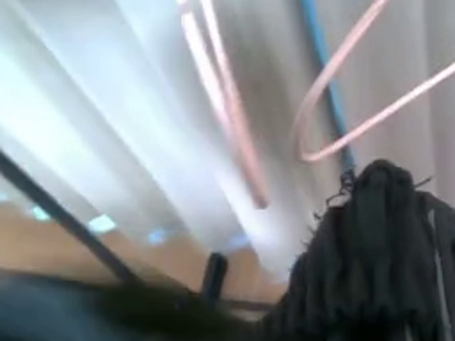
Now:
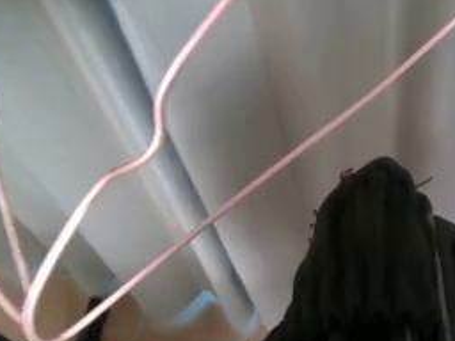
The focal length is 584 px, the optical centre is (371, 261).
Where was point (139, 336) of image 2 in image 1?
[258, 288]
